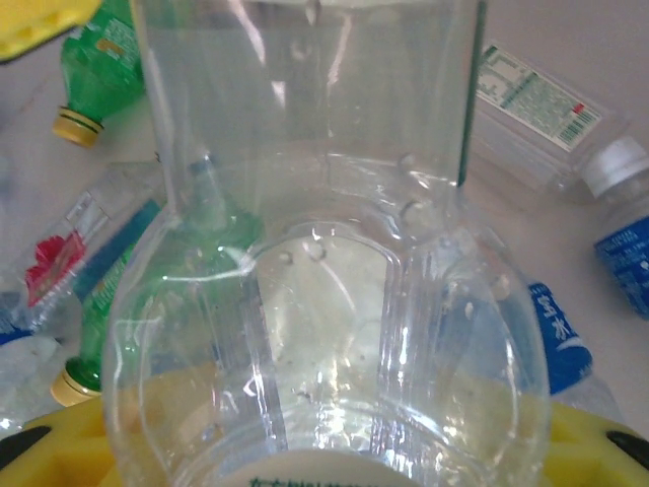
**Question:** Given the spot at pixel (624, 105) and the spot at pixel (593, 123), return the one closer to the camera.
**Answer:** spot at pixel (593, 123)

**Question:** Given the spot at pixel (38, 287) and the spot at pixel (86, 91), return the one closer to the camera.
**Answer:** spot at pixel (38, 287)

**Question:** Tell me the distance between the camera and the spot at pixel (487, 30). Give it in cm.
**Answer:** 28.9

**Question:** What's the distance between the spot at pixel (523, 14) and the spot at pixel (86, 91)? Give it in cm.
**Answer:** 32.5

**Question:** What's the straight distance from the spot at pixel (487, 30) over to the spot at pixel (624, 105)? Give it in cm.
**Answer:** 10.5

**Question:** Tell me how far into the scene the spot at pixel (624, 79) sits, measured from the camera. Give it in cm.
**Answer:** 26.0

